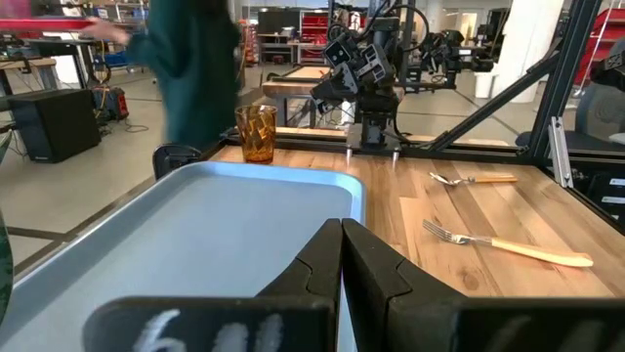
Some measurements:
side offset from the fingertips to the tan handle at 564,258 (cm)	right by 30.5
remaining stroke from the gripper tips to the tan handle at 564,258 (cm)	24.1
